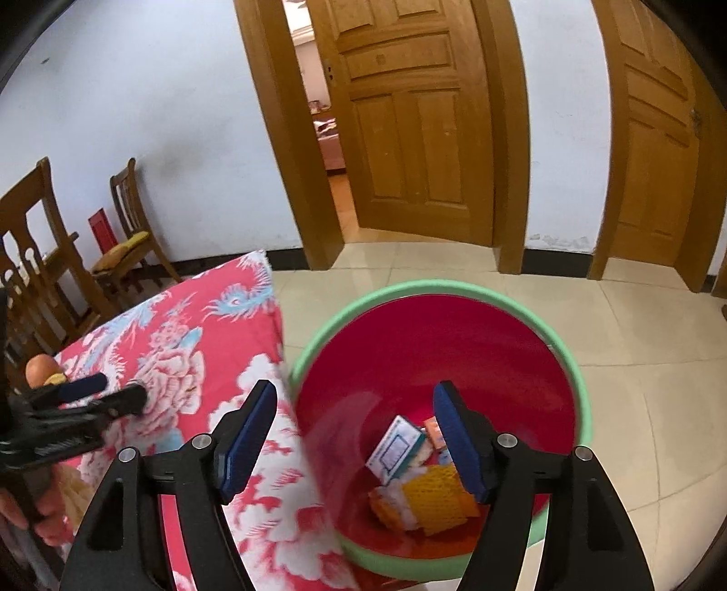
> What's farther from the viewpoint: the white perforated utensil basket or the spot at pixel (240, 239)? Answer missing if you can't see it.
missing
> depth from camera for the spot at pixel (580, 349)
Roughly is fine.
around 72 centimetres
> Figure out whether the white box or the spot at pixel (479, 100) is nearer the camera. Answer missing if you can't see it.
the white box
